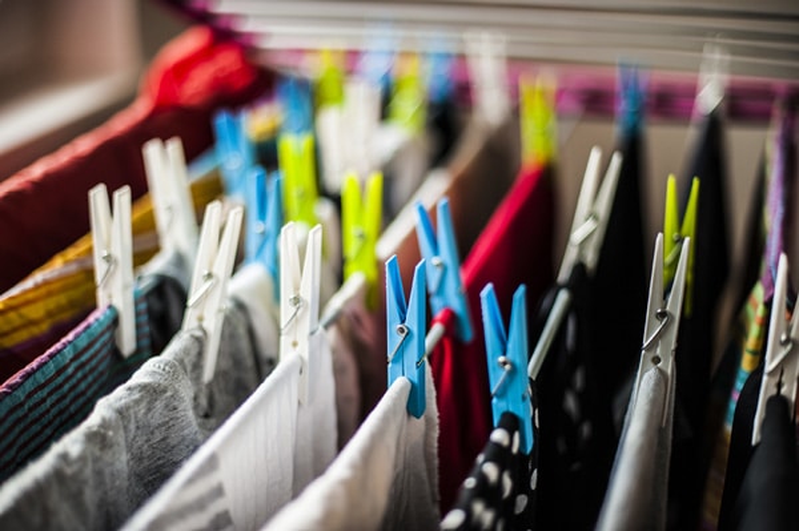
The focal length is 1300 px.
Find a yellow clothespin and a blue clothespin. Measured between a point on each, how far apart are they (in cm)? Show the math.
Yellow clothespin: pixel (679, 236), depth ~ 63.4 cm
Blue clothespin: pixel (509, 361), depth ~ 57.9 cm
Difference across the image ~ 10.5 cm
Depth difference = 63.4 - 57.9 = 5.5 cm
Straight-line distance = sqrt(difference across the image**2 + depth difference**2) = sqrt(10.5**2 + 5.5**2) = 11.9 cm
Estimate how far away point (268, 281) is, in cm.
67.1
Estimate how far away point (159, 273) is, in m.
0.674
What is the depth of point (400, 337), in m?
0.582
